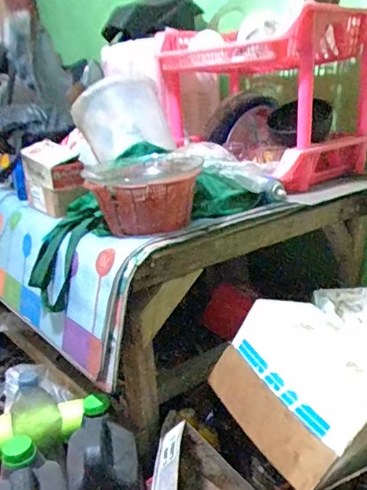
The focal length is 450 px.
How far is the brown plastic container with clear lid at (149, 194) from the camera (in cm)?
80.9
